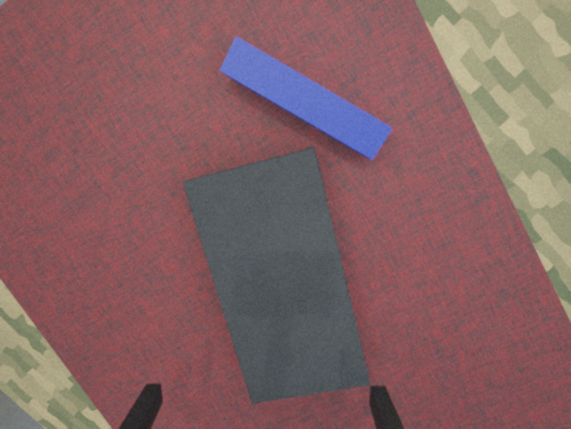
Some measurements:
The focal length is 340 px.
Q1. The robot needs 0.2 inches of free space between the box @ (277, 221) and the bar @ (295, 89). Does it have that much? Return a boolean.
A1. True

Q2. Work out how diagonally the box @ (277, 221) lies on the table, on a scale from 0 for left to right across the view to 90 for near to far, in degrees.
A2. 75°

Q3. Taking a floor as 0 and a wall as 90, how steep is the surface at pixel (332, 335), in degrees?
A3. 0°

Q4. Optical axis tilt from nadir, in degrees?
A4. 13°

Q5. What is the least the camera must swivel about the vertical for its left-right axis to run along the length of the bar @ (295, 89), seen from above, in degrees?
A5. 29°

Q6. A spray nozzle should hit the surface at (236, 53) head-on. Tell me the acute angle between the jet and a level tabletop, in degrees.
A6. 90°

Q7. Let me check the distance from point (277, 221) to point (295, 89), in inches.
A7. 3.2 inches

